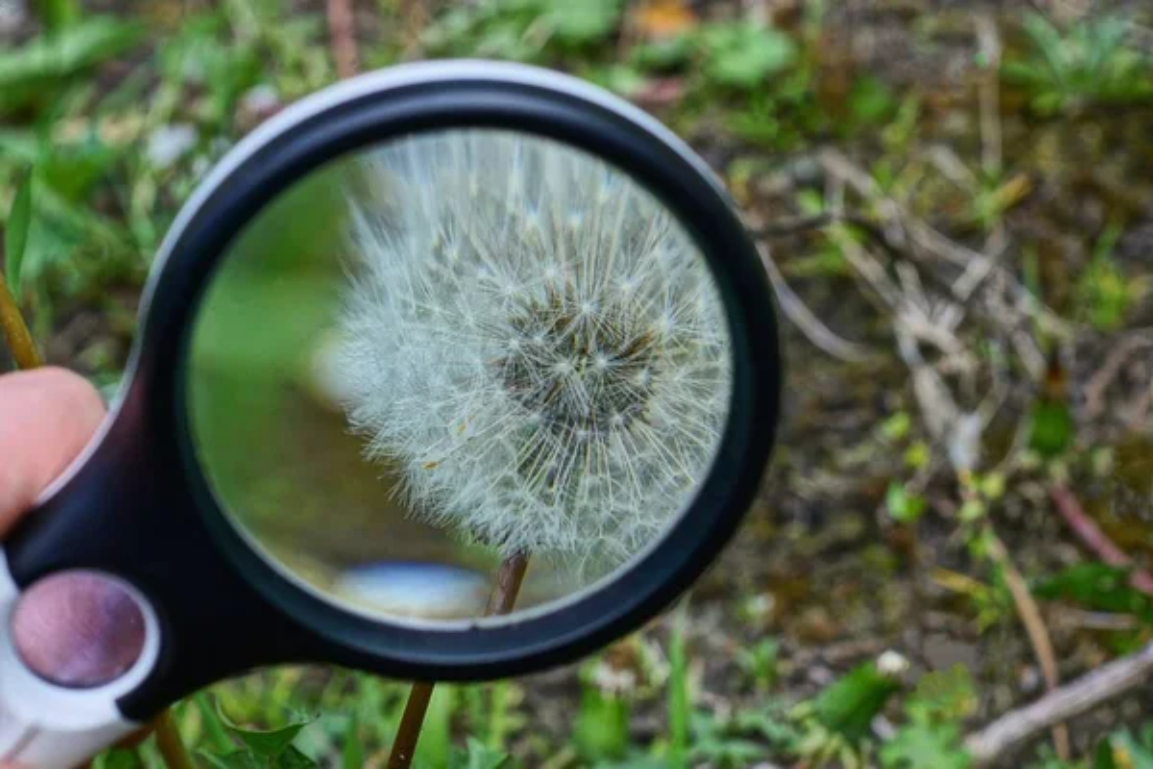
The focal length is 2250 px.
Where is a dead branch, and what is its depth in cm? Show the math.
Position in the image: (1032, 633)
Edge pixels: (990, 525), (1067, 760)
Size in the image = √((1067 − 990)² + (760 − 525)²) = 247 px
Physical size ≈ 5.5 cm
Depth = focal length × physical size ÷ size in the image = 2250 × 5.5 ÷ 247 = 50.1 cm
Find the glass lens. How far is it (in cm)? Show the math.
Position in the image: (458, 377)
Edge pixels: (193, 423), (727, 327)
Size in the image = √((727 − 193)² + (423 − 327)²) = 543 px
Physical size ≈ 8.2 cm
Depth = focal length × physical size ÷ size in the image = 2250 × 8.2 ÷ 543 = 34.0 cm
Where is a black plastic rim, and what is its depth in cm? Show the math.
Position in the image: (592, 139)
Edge pixels: (321, 116), (656, 612)
Size in the image = √((656 − 321)² + (612 − 116)²) = 599 px
Physical size ≈ 8.3 cm
Depth = focal length × physical size ÷ size in the image = 2250 × 8.3 ÷ 599 = 31.2 cm
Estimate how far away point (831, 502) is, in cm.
53.1
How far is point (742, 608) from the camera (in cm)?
51.2
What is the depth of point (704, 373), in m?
0.33
